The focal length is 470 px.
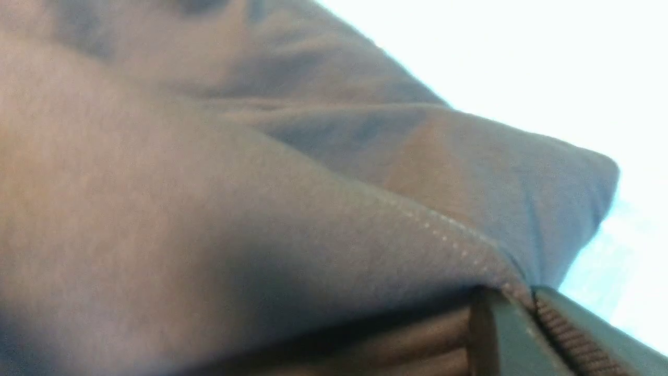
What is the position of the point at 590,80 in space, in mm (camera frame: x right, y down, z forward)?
(109, -51, 209)

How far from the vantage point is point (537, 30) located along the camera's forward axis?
8.43 inches

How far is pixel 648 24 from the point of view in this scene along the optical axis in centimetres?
21.4

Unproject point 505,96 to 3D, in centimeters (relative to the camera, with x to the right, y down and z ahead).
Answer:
(7.1, -4.4, 20.9)

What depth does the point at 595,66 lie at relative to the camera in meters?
0.211

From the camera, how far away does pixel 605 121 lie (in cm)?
20.6

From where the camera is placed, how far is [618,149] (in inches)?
8.01

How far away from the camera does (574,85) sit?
209 mm

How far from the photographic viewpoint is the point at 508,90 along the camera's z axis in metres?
0.209

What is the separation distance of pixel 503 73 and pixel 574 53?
0.108ft

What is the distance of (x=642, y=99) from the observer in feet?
0.681

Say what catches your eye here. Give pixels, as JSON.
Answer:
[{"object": "stitched hem", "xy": [449, 241]}]

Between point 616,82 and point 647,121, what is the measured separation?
0.021 meters
